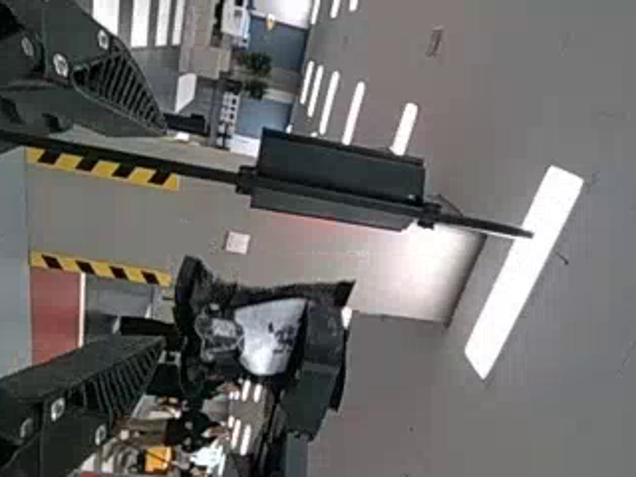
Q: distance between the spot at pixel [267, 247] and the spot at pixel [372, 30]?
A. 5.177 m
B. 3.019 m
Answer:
A
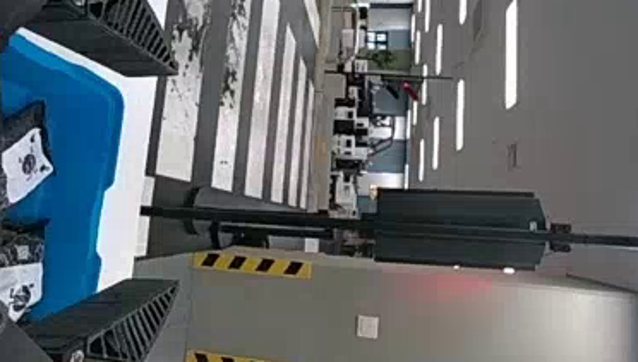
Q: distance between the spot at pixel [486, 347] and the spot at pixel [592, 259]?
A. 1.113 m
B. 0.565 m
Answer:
A
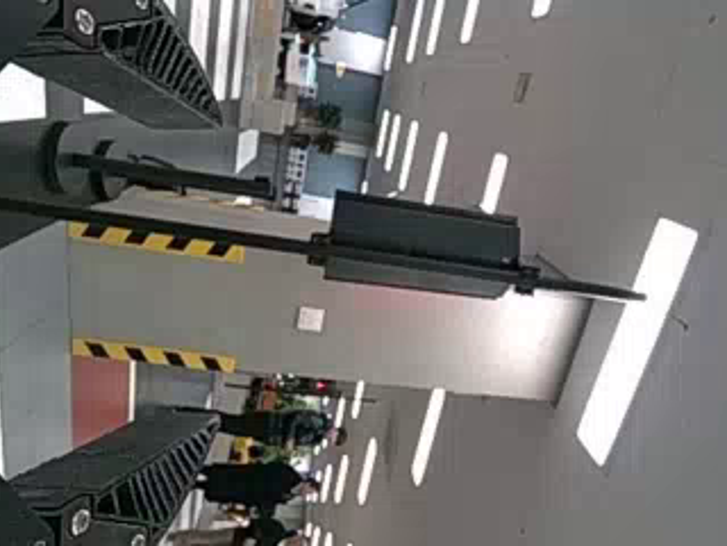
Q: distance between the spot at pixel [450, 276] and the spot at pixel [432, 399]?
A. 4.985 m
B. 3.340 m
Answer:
B
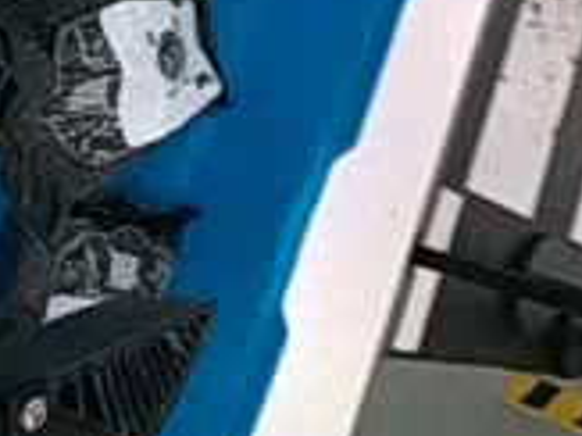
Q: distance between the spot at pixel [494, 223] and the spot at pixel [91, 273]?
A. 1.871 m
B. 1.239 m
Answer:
A
